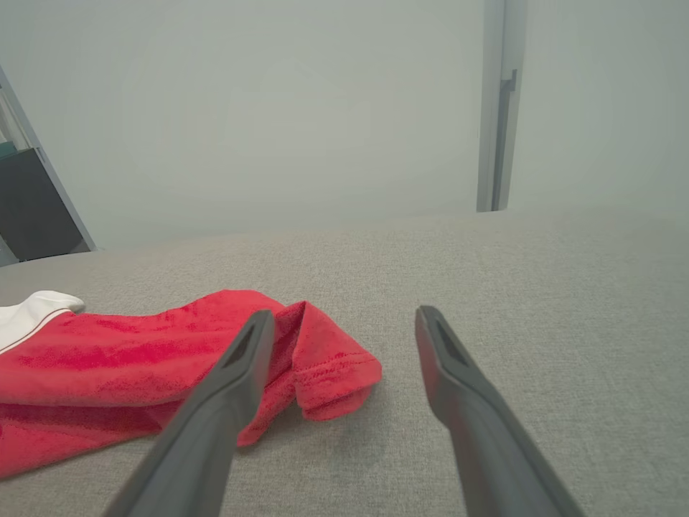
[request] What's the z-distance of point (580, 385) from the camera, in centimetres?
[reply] About 21.5 centimetres
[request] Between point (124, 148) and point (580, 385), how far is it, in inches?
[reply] About 36.4 inches
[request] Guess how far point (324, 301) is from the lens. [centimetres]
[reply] About 31.7 centimetres
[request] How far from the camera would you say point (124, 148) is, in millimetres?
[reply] About 799 millimetres
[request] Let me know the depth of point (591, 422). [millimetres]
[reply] About 194 millimetres
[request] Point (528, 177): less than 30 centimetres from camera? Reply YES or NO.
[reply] NO
